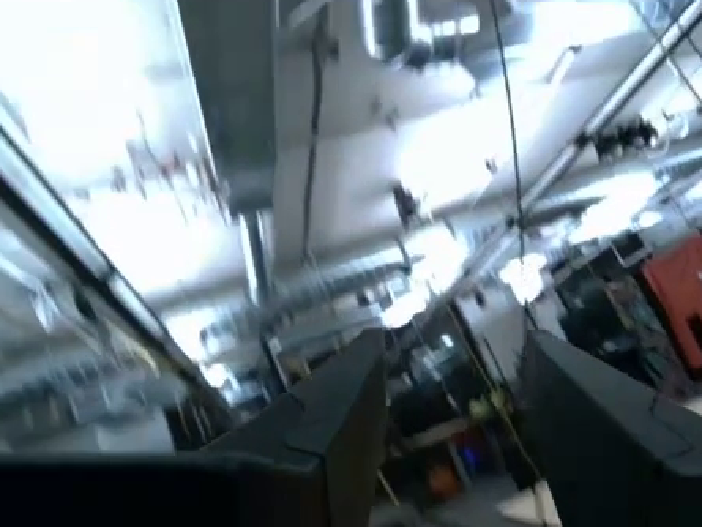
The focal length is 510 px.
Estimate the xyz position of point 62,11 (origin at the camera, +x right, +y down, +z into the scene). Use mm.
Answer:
(-1004, -883, 1894)

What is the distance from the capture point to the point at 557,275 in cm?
487.2

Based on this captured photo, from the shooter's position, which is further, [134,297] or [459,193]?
[459,193]

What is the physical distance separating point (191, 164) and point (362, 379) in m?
2.921

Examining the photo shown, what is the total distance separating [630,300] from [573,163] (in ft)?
4.109

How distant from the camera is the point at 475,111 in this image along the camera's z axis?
3.115m

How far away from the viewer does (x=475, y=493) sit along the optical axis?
4.805m

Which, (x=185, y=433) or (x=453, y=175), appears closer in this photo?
(x=453, y=175)

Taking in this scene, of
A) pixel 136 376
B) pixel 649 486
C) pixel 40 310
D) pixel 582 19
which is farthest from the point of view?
pixel 136 376

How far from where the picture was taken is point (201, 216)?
3287 mm

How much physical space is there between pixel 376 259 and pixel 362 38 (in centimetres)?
249.0

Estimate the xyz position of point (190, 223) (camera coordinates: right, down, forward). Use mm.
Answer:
(-992, -252, 3317)

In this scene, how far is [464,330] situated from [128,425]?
10.962 feet

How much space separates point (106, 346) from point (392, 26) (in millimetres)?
3371

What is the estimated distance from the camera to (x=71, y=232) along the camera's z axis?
87.22 inches

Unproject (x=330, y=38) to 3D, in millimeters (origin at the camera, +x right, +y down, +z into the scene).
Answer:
(-86, -1017, 2329)

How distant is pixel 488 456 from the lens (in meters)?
4.827

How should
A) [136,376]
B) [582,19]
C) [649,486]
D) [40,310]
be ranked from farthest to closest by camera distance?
[136,376] → [40,310] → [582,19] → [649,486]

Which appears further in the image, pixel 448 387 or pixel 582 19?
pixel 448 387

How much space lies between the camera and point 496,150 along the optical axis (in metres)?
3.611

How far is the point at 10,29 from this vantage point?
191.1cm

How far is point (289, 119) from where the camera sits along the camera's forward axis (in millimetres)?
2714

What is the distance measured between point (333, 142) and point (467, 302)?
9.055 feet
